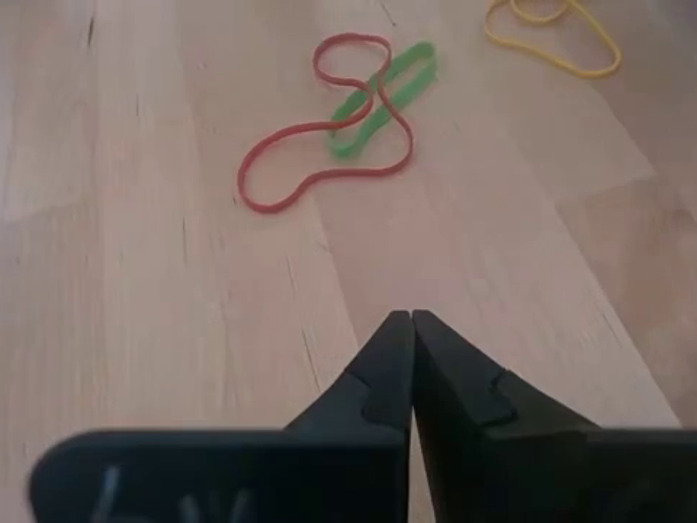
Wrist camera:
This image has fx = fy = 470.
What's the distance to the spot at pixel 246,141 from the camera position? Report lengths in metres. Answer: Maybe 0.231 m.
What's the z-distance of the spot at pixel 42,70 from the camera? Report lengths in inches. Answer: Approximately 10.8 in.
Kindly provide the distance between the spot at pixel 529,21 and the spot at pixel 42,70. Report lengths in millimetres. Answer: roughly 273 mm
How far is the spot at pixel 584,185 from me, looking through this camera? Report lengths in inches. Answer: Somewhere near 7.8 in.
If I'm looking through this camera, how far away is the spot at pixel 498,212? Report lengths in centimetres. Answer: About 19.6 cm from the camera.
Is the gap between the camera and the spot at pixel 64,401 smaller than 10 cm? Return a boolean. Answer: False
